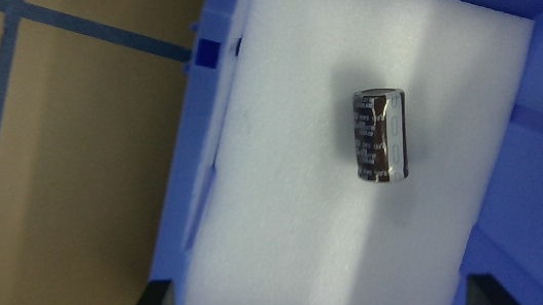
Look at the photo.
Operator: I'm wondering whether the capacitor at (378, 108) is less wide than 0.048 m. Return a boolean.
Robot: true
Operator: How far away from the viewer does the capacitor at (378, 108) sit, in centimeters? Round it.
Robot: The camera is 28 cm from the capacitor at (378, 108).
